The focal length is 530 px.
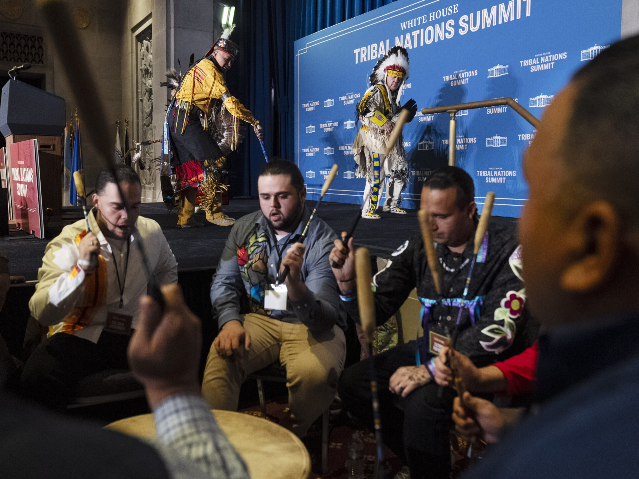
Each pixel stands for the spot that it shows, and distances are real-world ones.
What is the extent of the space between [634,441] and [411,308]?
8.05ft

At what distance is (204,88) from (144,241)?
3.07m

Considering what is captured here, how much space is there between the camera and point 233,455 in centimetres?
65

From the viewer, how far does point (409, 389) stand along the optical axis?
1.92 meters

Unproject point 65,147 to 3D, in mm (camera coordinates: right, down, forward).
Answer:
(-4283, -1561, 8837)

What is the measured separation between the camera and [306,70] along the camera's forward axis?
322 inches

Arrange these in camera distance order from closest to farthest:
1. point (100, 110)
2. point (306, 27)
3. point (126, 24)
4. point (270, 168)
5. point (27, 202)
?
point (100, 110)
point (270, 168)
point (27, 202)
point (306, 27)
point (126, 24)

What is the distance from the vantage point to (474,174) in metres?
5.51

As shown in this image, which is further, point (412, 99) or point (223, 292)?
point (412, 99)

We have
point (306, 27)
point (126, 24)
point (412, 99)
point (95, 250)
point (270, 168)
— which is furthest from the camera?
point (126, 24)

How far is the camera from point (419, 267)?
7.21 ft

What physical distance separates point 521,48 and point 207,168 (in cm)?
323

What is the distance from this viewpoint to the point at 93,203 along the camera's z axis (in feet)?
8.21

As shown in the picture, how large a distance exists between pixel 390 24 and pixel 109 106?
23.3 ft

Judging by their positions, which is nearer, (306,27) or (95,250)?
(95,250)

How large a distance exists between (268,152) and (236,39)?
2344mm

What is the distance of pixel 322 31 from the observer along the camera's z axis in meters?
7.77

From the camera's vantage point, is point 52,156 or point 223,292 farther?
point 52,156

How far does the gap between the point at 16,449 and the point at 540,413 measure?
1.40 feet

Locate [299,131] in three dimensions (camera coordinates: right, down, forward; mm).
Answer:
(-327, -1738, 8443)

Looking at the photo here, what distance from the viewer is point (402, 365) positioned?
2247 millimetres

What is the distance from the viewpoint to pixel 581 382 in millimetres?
569

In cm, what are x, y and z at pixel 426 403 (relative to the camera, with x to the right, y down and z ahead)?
(37, 57, 186)
